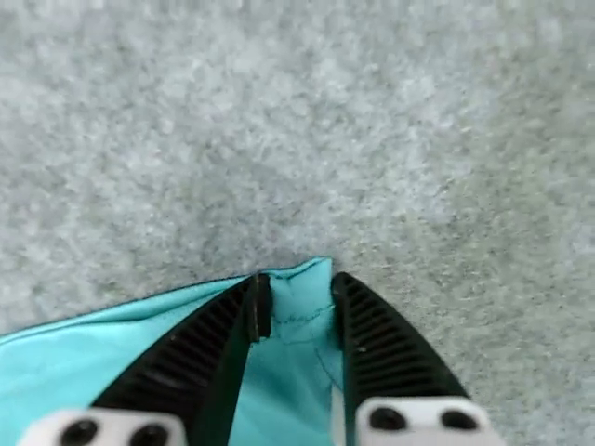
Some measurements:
Operator: Could you check if point (303, 205) is closer to the camera than 0.14 meters? Return a boolean.
Robot: true
Operator: Judging by depth only, is point (98, 381) nearer to the viewer than point (513, 127)? Return a boolean.
Robot: false
Operator: what depth is point (174, 148) at
Answer in metres.
Robot: 0.10 meters
Operator: which one is more distant point (517, 137) or point (590, 329)
Robot: point (590, 329)
